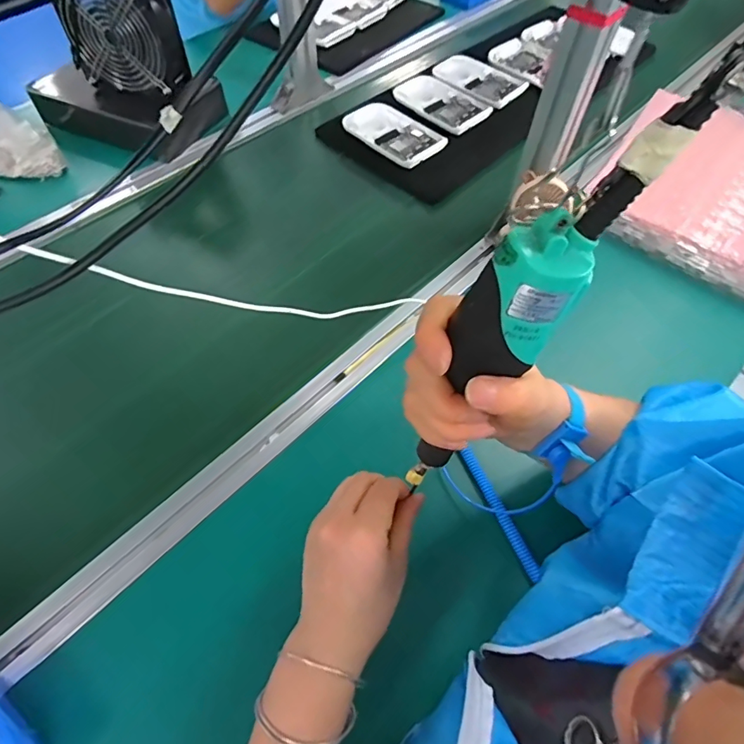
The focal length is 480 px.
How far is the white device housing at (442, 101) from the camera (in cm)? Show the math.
Edge pixels: (400, 84), (477, 124)
True size ≈ 14.4 cm
Apparent size = √((477 - 400)² + (124 - 84)²) = 87 px
Depth = focal length × true size / apparent size = 480 × 14.4 / 87 = 79.4 cm
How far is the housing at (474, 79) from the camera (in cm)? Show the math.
Edge pixels: (437, 64), (516, 98)
True size ≈ 14.5 cm
Apparent size = √((516 - 437)² + (98 - 64)²) = 86 px
Depth = focal length × true size / apparent size = 480 × 14.5 / 86 = 80.9 cm
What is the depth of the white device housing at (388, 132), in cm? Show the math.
Edge pixels: (352, 111), (431, 156)
True size ≈ 14.0 cm
Apparent size = √((431 - 352)² + (156 - 111)²) = 91 px
Depth = focal length × true size / apparent size = 480 × 14.0 / 91 = 73.8 cm
